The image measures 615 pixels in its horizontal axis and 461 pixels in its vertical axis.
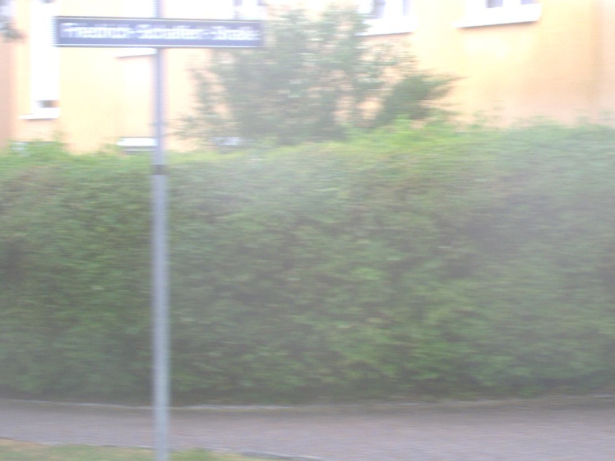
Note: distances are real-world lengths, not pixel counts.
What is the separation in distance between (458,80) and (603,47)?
2.63 metres

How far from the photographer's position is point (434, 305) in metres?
15.4

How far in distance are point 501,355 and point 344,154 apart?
7.28ft

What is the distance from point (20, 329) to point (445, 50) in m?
7.41

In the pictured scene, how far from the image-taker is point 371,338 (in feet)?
50.8

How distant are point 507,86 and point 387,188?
738 centimetres

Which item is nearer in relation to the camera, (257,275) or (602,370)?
(602,370)

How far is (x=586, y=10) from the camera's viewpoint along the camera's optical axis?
21.4 metres

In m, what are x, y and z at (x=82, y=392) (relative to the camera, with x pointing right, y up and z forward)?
(-2.15, -1.54, 18.39)

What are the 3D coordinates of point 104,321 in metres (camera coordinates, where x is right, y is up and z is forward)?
(-1.84, -0.82, 17.45)

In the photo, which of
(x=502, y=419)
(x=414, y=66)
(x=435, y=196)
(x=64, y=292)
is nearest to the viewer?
(x=502, y=419)

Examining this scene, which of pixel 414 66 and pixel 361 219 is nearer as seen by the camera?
pixel 361 219

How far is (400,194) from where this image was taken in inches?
606

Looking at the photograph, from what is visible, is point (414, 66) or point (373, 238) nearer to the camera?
point (373, 238)

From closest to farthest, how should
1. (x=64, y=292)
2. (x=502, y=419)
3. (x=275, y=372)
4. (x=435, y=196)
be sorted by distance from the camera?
1. (x=502, y=419)
2. (x=435, y=196)
3. (x=275, y=372)
4. (x=64, y=292)

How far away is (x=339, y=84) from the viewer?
20.2m

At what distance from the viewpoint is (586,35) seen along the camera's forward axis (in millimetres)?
21396

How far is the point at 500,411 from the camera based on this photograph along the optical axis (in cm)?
1486

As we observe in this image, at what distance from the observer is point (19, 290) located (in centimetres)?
1864

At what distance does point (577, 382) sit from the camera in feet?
50.2

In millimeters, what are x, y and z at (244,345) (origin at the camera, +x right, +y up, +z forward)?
(-533, -971, 16296)

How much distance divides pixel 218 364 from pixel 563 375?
312 centimetres

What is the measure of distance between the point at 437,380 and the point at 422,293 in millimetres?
712
